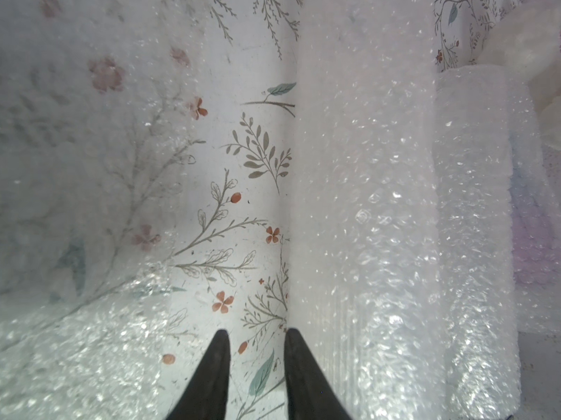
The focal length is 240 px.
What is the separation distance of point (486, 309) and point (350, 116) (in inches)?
6.84

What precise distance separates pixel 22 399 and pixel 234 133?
16.0 centimetres

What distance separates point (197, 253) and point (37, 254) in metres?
0.072

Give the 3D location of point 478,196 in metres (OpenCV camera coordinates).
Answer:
(0.151, -0.010, 0.195)

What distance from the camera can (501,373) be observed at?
0.621 feet

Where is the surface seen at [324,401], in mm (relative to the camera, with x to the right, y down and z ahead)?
(11, 46, 61)

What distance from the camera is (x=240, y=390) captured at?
0.157 m

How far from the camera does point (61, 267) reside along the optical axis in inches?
4.00

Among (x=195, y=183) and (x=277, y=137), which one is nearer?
(x=195, y=183)

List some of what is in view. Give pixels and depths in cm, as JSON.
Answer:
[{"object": "counter", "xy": [250, 152], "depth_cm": 15.3}, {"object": "bubble wrap", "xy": [363, 218], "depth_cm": 11.9}]

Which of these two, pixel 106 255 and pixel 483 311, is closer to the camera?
pixel 106 255

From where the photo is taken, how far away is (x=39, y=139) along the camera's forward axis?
9.5cm

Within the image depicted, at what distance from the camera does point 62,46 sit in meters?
0.098

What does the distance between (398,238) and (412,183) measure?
0.090 ft

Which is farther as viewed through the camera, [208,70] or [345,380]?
[208,70]

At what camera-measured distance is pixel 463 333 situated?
191mm

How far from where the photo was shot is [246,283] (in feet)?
0.512

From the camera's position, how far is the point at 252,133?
154mm
